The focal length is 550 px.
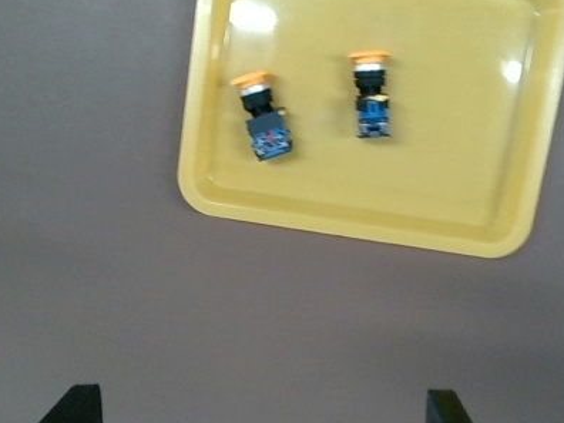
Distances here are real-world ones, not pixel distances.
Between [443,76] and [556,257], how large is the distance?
0.686 ft

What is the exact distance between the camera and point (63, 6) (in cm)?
53.1

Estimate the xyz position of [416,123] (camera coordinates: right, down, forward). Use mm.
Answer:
(129, -84, 520)

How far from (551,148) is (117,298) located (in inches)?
17.97

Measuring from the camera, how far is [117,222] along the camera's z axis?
0.563 m

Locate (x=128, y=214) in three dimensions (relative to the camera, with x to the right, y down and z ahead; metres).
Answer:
(-0.153, 0.003, 0.561)

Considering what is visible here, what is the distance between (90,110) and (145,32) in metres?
0.094

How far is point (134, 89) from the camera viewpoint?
539 mm

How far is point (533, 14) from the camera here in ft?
1.617

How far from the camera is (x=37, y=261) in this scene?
0.578m

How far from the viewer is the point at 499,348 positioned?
0.550 metres

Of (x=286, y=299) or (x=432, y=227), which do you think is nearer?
(x=432, y=227)

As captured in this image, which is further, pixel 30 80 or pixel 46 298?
pixel 46 298

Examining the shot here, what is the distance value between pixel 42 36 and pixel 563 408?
0.640 metres

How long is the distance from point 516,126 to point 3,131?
0.502 metres

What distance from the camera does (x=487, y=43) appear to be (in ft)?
1.643

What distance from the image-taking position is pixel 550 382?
551mm

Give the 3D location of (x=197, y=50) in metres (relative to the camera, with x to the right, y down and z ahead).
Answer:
(-0.076, -0.146, 0.500)

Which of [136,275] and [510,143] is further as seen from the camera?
[136,275]

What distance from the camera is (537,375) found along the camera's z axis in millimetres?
551

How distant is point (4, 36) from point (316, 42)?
0.303 meters
